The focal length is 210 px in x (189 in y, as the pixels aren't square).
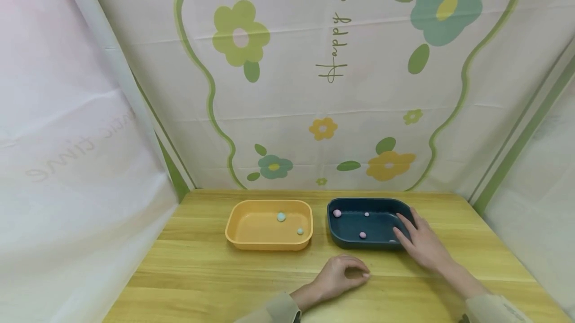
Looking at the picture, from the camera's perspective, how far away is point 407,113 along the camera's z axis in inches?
21.94

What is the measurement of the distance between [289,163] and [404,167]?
1.238ft

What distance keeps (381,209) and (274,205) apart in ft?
1.173

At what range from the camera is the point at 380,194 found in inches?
29.52

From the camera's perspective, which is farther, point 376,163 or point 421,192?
point 421,192

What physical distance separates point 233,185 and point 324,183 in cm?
34.8

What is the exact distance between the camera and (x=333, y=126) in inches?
23.31

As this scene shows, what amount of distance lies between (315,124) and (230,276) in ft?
1.659

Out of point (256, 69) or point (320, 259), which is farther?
point (320, 259)

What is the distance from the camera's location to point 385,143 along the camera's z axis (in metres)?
0.622

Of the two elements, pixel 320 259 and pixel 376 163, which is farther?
pixel 376 163

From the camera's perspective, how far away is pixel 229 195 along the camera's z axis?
794mm

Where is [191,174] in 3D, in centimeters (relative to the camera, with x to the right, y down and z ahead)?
(-36.6, 5.4, 79.1)

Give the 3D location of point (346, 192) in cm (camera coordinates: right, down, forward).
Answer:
(21.6, 12.8, 77.1)

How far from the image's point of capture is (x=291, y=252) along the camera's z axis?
1.923ft

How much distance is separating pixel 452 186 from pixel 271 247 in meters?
0.652

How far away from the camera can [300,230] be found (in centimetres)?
62.6

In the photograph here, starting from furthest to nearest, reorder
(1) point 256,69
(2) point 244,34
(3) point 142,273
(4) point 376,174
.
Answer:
(4) point 376,174 → (3) point 142,273 → (1) point 256,69 → (2) point 244,34

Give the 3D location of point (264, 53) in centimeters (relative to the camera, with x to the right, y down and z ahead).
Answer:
(-5.3, -27.6, 47.6)

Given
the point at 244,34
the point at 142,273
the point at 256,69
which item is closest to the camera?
the point at 244,34

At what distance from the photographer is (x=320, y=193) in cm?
77.0

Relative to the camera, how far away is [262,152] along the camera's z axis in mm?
679

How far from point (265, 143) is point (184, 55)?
0.319m
